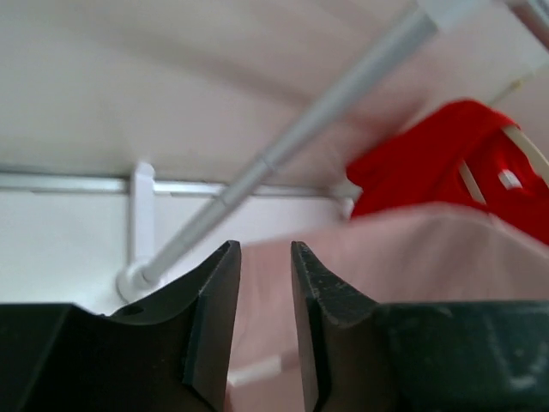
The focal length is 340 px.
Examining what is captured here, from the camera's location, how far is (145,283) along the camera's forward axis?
1.421 ft

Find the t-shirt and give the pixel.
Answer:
[412,258]

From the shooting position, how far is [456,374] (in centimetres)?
3.0

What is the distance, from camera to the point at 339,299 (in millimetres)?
82

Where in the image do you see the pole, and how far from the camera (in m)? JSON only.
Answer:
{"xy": [300, 138], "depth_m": 0.227}

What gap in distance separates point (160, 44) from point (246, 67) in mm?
111

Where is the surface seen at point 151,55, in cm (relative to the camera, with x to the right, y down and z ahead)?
(-14.0, -17.3, 37.0)

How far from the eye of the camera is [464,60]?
1.899ft

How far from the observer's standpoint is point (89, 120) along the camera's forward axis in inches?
16.55

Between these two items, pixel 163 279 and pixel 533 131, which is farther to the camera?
pixel 533 131

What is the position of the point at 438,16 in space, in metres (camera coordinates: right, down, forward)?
(0.076, -0.091, 0.156)

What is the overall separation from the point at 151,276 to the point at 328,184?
52.4cm

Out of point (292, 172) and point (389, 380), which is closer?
point (389, 380)

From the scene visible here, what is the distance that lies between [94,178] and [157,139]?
112mm

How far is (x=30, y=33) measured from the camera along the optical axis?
0.309 meters

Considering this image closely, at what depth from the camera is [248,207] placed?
2.130 ft

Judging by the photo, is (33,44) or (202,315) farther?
(33,44)

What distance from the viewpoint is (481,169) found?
0.553 m

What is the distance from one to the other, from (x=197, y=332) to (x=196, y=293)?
0.016m
